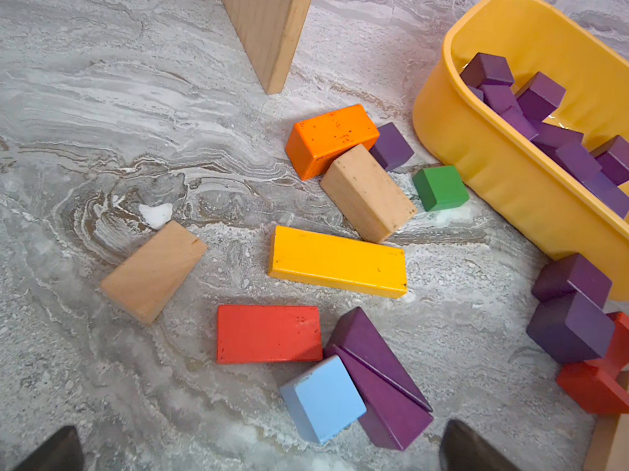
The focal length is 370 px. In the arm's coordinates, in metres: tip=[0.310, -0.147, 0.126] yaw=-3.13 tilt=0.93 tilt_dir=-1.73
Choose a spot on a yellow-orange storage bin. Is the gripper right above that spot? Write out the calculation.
Yellow-orange storage bin: pixel (536, 193)
Where the gripper would land: (216, 429)
Gap right in the picture: about 0.211 m
Gap up in the picture: about 0.136 m
Picture right, in the arm's axes = (cos(yaw), sin(yaw)) = (cos(-3.13), sin(-3.13)) = (-1.000, -0.012)
Picture up, in the arm's axes = (-sin(yaw), cos(yaw)) = (0.012, -1.000)
Move = gap right * picture right + gap up * picture up = 0.211 * (-1.000, -0.012) + 0.136 * (0.012, -1.000) = (-0.209, -0.139) m
Target = tip + move = (0.310, -0.147) + (-0.209, -0.139) = (0.101, -0.286) m
Distance to move = sqrt((-0.209)^2 + (-0.139)^2) = 0.251 m
Lined up (within 0.02 m)? 0.251 >= 0.02, so no
